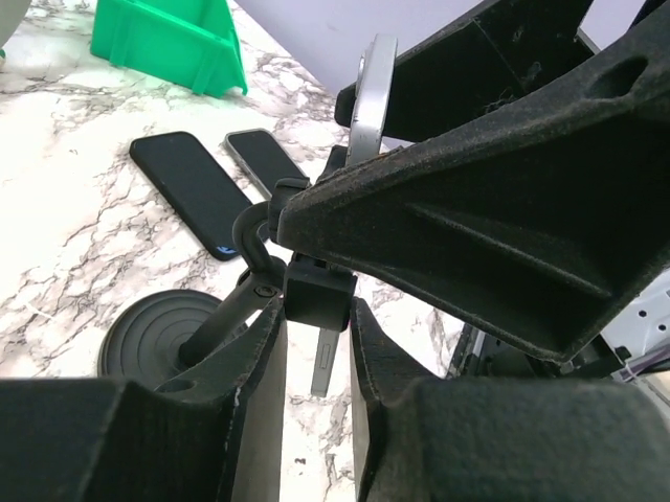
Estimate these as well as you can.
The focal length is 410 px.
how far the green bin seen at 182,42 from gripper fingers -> Roughly 42.9 centimetres.
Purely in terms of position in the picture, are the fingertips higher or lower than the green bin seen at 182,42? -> Lower.
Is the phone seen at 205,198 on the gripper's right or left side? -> Left.
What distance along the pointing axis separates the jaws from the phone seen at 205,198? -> Roughly 22.1 centimetres.
